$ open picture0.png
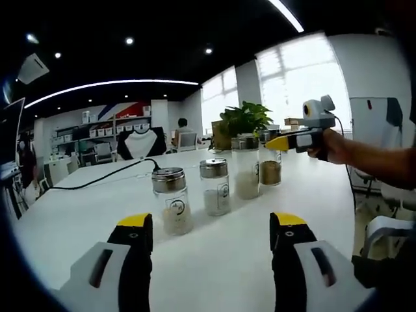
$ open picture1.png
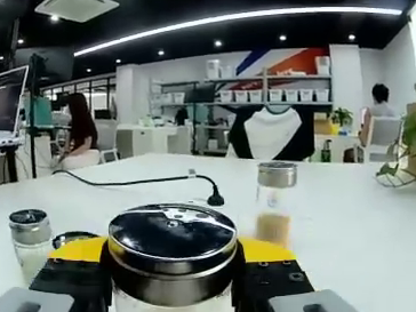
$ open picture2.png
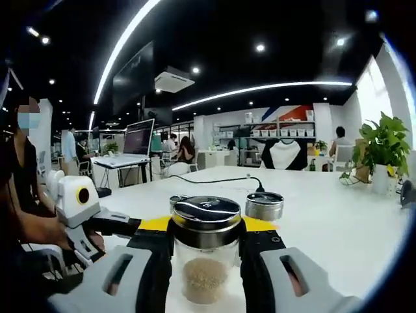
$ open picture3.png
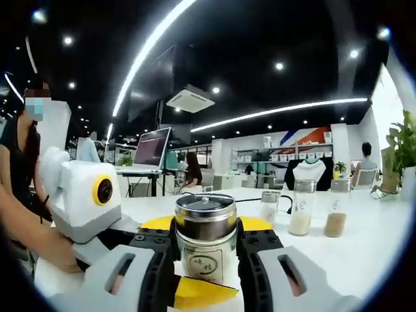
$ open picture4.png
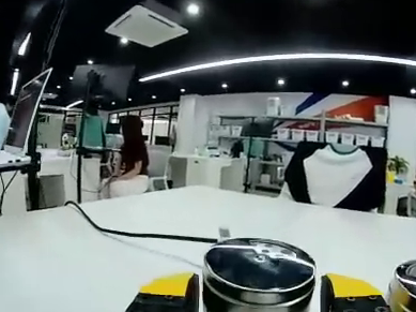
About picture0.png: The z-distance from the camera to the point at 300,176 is 34 centimetres.
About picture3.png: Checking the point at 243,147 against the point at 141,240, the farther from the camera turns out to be the point at 243,147.
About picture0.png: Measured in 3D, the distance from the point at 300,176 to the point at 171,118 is 546 centimetres.
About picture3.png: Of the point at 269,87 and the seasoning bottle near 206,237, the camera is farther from the point at 269,87.
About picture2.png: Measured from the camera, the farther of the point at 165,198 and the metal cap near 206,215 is the point at 165,198.
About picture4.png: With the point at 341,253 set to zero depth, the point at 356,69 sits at 327 centimetres.
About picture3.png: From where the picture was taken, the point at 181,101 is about 319 centimetres away.
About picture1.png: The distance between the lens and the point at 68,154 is 201 centimetres.
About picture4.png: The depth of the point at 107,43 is 361 centimetres.
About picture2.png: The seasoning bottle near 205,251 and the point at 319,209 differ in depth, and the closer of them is the seasoning bottle near 205,251.
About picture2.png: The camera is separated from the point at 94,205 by 15 centimetres.
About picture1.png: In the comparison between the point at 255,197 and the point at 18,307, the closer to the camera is the point at 18,307.
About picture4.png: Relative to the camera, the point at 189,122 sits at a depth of 548 centimetres.
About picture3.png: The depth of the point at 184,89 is 275 centimetres.
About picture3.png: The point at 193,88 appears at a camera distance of 286 centimetres.
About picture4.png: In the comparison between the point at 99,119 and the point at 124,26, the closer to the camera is the point at 99,119.
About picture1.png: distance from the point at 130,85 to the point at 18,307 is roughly 573 centimetres
